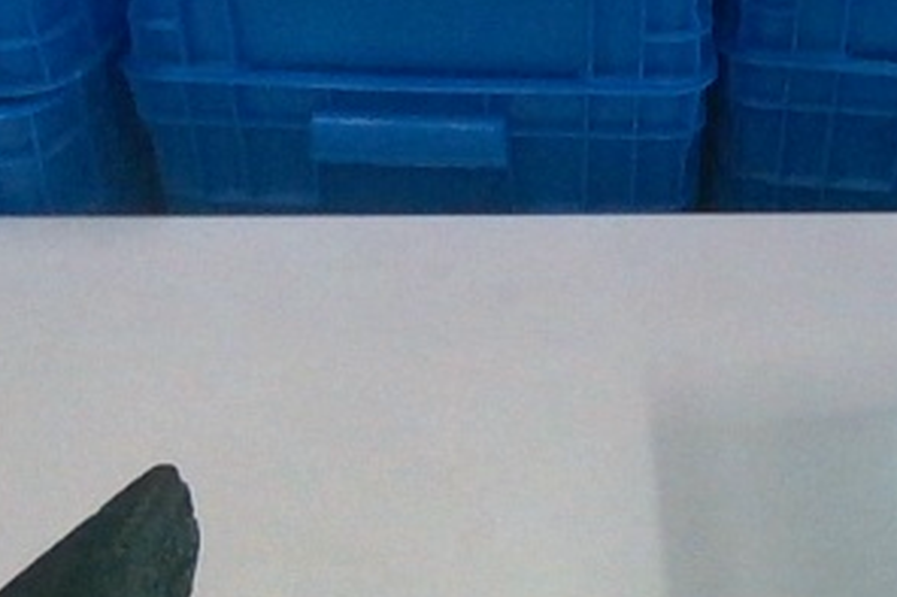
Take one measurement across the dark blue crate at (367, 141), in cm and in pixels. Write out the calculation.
Physical span: about 29.4 cm
Edges: (155, 140), (698, 143)
Span in pixels = sqrt((698 - 155)^2 + (143 - 140)^2) = 543 px
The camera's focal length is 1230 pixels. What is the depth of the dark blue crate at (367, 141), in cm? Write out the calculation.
Depth = focal length * physical span / span in pixels = 1230 * 29.4 / 543 = 66.6 cm
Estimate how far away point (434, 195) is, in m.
0.67
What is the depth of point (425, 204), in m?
0.68
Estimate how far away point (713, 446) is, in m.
0.47
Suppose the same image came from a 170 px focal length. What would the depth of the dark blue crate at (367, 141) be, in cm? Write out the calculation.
Depth = focal length * physical span / span in pixels = 170 * 29.4 / 543 = 9.2 cm
